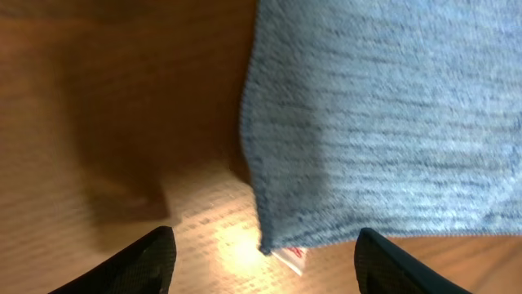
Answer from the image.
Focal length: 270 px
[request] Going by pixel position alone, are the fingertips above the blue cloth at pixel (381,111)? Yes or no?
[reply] No.
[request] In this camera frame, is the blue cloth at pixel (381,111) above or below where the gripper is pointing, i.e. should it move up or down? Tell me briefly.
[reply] Up in the wrist-cam view.
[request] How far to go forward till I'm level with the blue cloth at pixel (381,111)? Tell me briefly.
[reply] About 4.2 centimetres, forward only.
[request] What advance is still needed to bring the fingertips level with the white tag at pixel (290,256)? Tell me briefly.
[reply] 1.5 centimetres in the pointing direction.
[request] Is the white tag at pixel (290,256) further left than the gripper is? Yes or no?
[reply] No
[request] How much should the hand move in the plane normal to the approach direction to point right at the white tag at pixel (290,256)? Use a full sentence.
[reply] Move the gripper 1.4 centimetres to the right and 2.5 centimetres down.
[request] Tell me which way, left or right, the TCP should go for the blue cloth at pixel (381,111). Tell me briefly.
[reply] The answer is right.
